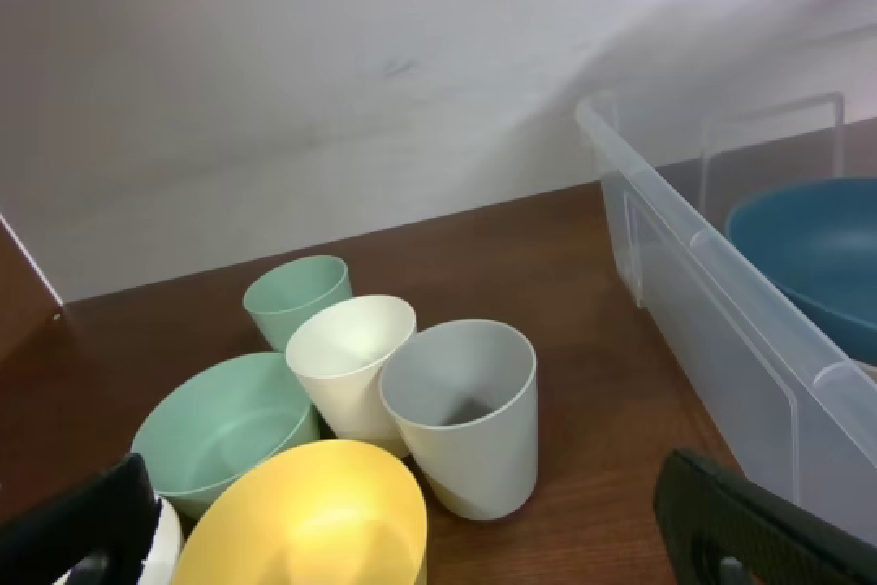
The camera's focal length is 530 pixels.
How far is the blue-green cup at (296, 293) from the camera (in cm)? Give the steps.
True size: about 7.7 cm
Opposite edges: (257, 325), (340, 260)
Apparent size = sqrt((340 - 257)^2 + (325 - 260)^2) = 105 px
Distance from the camera = focal length * true size / apparent size = 530 * 7.7 / 105 = 38.9 cm
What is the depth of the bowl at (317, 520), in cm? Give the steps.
True size: about 10.8 cm
Opposite edges: (208, 512), (424, 512)
Apparent size = 424 - 208 = 216 px
Distance from the camera = focal length * true size / apparent size = 530 * 10.8 / 216 = 26.5 cm
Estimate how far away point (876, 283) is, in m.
0.317
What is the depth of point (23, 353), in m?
0.607
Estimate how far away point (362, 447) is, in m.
0.272
